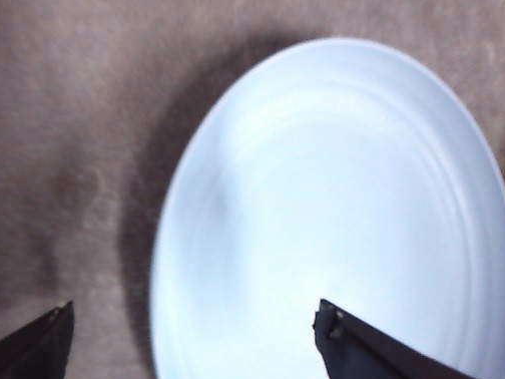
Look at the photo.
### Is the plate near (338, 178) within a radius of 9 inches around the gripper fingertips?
Yes

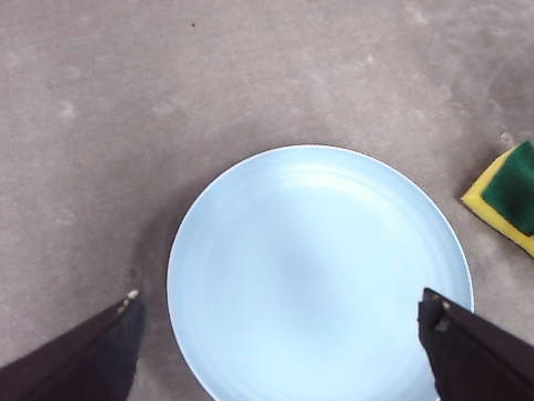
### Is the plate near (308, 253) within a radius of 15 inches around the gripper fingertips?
Yes

